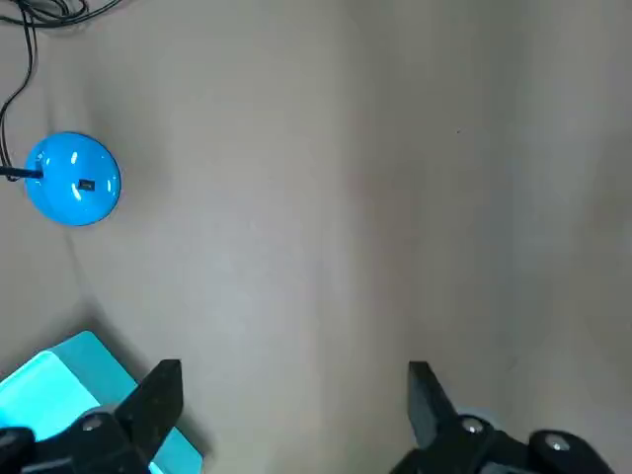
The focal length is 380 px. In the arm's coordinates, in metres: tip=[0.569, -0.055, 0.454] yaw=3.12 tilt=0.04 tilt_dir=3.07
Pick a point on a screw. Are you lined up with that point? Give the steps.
Screw: pixel (556, 441)
Where the gripper would land: (305, 237)
Gap right in the picture: about 0.063 m
Gap up in the picture: about 0.012 m, after correcting for the viewing angle (in raw pixels, the point is below the landing spot)
Picture right, in the arm's axes = (cos(yaw), sin(yaw)) = (cos(3.12), sin(3.12)) = (-1.000, 0.022)
Picture up, in the arm's axes = (-sin(yaw), cos(yaw)) = (-0.022, -1.000)
Move = gap right * picture right + gap up * picture up = 0.063 * (-1.000, 0.022) + 0.012 * (-0.022, -1.000) = (-0.063, -0.011) m
Goal = tip + move = (0.569, -0.055) + (-0.063, -0.011) = (0.506, -0.066) m
Distance to move = sqrt((-0.063)^2 + (-0.011)^2) = 0.064 m
Lined up (within 0.02 m)? 0.064 >= 0.02, so no
